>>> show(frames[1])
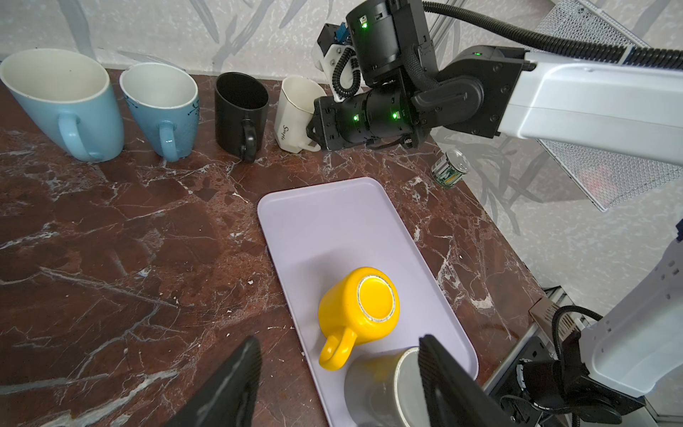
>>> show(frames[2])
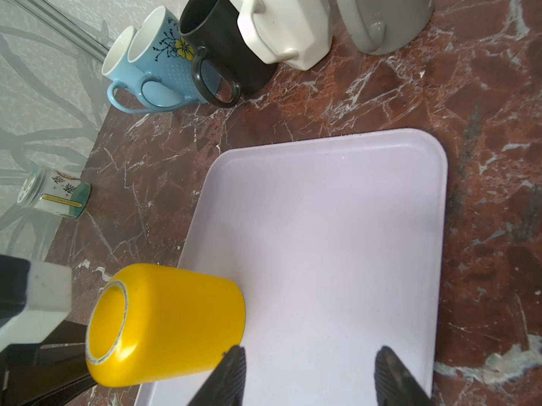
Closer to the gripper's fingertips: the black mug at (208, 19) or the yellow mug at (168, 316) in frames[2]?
yellow mug

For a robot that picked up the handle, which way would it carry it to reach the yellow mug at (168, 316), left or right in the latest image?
left

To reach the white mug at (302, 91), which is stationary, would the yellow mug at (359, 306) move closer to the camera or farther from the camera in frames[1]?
farther

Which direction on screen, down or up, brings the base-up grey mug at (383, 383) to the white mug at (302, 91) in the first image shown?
up

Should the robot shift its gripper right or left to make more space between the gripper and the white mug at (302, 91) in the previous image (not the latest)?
right

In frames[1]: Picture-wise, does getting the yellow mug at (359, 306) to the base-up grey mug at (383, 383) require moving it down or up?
down

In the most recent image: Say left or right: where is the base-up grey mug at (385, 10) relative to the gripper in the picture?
right

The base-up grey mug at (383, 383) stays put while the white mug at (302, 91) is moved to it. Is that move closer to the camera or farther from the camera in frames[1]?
closer

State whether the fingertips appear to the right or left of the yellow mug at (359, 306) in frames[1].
left

